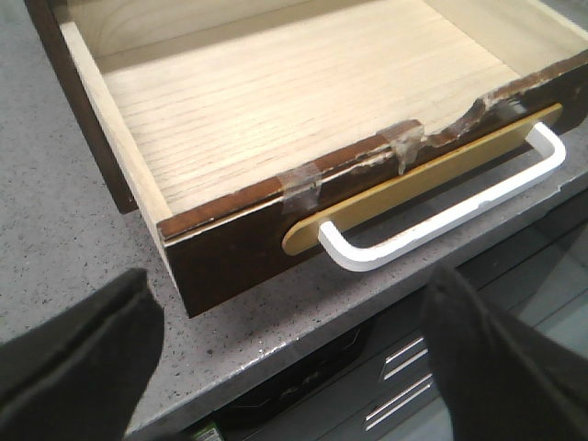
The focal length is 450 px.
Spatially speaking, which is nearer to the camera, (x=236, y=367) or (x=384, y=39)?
(x=236, y=367)

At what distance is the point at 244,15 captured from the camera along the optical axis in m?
0.389

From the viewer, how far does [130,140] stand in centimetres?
23.6

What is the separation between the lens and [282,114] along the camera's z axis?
328 mm

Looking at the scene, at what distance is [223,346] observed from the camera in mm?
328

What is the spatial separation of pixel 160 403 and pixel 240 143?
18.3cm

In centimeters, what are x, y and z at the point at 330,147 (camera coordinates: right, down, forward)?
(2.4, -3.6, 31.0)

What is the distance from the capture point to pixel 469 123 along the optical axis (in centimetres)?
24.2

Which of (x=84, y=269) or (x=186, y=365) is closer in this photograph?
(x=186, y=365)

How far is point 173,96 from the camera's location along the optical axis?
33.2 cm

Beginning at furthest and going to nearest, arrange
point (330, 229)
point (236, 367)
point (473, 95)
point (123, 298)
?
point (473, 95), point (236, 367), point (330, 229), point (123, 298)

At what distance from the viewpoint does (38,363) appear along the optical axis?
6.9cm

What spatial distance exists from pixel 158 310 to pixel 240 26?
0.329 metres

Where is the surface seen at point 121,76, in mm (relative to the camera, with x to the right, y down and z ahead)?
(-130, -93, 341)

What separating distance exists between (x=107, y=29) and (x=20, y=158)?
207mm

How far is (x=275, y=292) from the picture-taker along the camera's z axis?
35.7 cm

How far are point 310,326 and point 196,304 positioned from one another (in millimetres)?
131

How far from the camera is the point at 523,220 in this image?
1.377 feet

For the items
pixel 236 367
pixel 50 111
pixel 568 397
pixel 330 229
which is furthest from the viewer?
pixel 50 111

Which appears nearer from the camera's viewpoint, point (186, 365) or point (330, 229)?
point (330, 229)

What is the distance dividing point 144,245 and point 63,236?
73 millimetres

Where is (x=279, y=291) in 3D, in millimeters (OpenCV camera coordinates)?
(-12, 73, 357)

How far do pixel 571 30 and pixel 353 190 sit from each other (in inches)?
8.63
